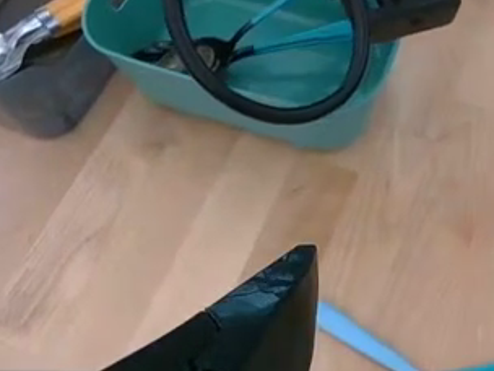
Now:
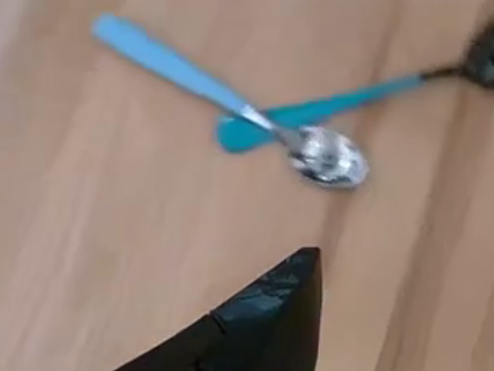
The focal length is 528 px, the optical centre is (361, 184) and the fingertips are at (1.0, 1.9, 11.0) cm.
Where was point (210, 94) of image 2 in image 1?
[386, 361]
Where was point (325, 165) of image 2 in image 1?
out of view
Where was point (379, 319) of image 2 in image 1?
out of view
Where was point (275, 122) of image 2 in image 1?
out of view
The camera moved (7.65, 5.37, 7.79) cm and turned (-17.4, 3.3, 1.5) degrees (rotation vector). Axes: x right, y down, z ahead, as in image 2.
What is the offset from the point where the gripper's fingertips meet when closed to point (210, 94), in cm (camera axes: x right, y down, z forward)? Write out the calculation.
Match in image 1: (386, 361)
Lens distortion: small
Corrected for the turn = (386, 361) rotated by (17.4, -3.3, -1.5) degrees = (357, 194)
Shift in x = 357 - 210 = 147 px
Pixels from centre = 357 - 361 = -4 px
Depth = (focal length * move right - pixels from centre * move ahead) / shift = (528 * 7.65 - (-4) * 7.79) / 147 = (4039.2 - (-31.16)) / 147 = 4070.36 / 147 = 27.7 cm
Right of the camera = (x - centre x) * depth / focal length = (210 - 361) * 27.7 / 528 = -7.9 cm
Down from the camera = (y - centre y) * depth / focal length = (94 - 184) * 27.7 / 528 = -4.7 cm
From the fingertips = (right, down, depth) - fingertips = (-7.9, -4.7, 27.7) - (1.0, 1.9, 11.0) = (-8.9, -6.6, 16.7) cm
Between the fingers? no
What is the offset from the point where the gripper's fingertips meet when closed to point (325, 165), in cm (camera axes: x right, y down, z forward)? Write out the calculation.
Match in image 1: out of view, so can't triangulate
Estimated depth ~ 27.0 cm
Right of the camera = (x - centre x) * depth / focal length = (325 - 361) * 27.0 / 528 = -1.8 cm
Down from the camera = (y - centre y) * depth / focal length = (165 - 184) * 27.0 / 528 = -1.0 cm
From the fingertips = (right, down, depth) - fingertips = (-1.8, -1.0, 27.0) - (1.0, 1.9, 11.0) = (-2.8, -2.9, 16.0) cm
Between the fingers? no
